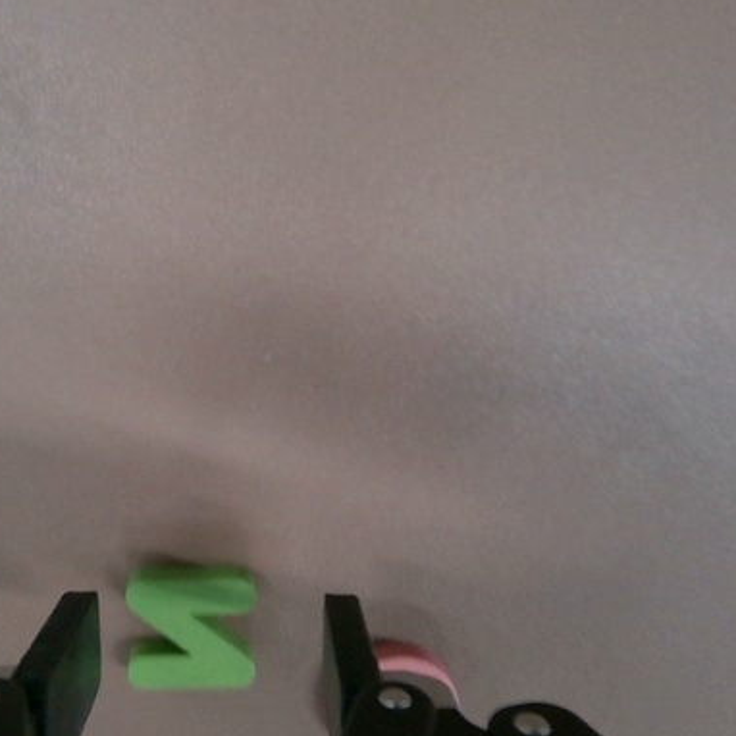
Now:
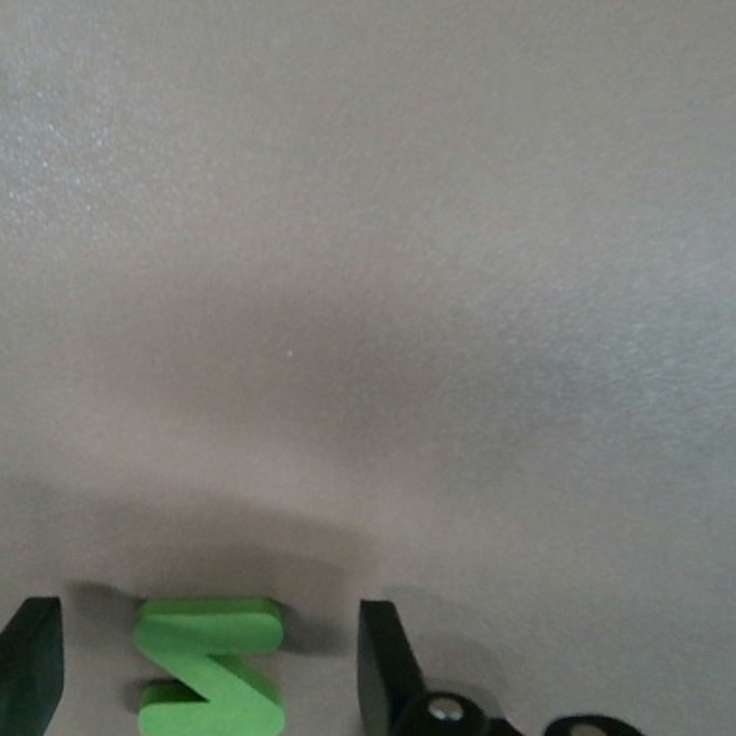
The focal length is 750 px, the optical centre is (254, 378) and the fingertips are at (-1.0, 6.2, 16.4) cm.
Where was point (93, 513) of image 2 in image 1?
[93, 491]
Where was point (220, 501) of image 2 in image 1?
[204, 483]
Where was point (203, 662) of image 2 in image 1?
[187, 621]
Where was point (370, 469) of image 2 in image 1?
[334, 457]
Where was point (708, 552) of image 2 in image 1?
[614, 533]
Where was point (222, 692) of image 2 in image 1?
[202, 648]
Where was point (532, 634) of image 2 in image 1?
[467, 601]
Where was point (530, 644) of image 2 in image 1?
[465, 609]
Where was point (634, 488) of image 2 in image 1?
[555, 478]
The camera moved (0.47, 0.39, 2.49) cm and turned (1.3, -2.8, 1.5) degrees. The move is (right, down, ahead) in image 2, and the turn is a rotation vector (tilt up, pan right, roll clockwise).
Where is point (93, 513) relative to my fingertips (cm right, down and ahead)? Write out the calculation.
Same point in image 1: (93, 491)
Lens distortion: small
Without the rotation = (93, 491) rotated by (-1.3, 2.8, -1.5) degrees = (134, 511)
Shift in x = 134 − 93 = 41 px
Pixels from centre = 134 − 254 = -120 px
Depth = (focal length × move right − pixels from centre × move ahead) / shift = (750 × 0.47 − (-120) × 2.49) / 41 = (352.5 − (-298.8)) / 41 = 651.3 / 41 = 15.9 cm
Right of the camera = (x − centre x) × depth / focal length = (93 − 254) × 15.9 / 750 = -3.4 cm
Down from the camera = (y − centre y) × depth / focal length = (513 − 378) × 15.9 / 750 = 2.9 cm
Offset = (right, down, depth) − fingertips = (-3.4, 2.9, 15.9) − (-1.0, 6.2, 16.4) = (-2.4, -3.3, -0.5) cm
Is that point where the fingertips would close? no
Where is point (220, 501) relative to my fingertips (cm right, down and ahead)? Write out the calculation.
Same point in image 1: (204, 483)
Lens distortion: small
Without the rotation = (204, 483) rotated by (-1.3, 2.8, -1.5) degrees = (244, 501)
Shift in x = 244 − 220 = 24 px
Pixels from centre = 244 − 254 = -10 px
Depth = (focal length × move right − pixels from centre × move ahead) / shift = (750 × 0.47 − (-10) × 2.49) / 24 = (352.5 − (-24.9)) / 24 = 377.4 / 24 = 15.7 cm
Right of the camera = (x − centre x) × depth / focal length = (220 − 254) × 15.7 / 750 = -0.7 cm
Down from the camera = (y − centre y) × depth / focal length = (501 − 378) × 15.7 / 750 = 2.6 cm
Offset = (right, down, depth) − fingertips = (-0.7, 2.6, 15.7) − (-1.0, 6.2, 16.4) = (0.3, -3.6, -0.7) cm
Is that point where the fingertips would close? no
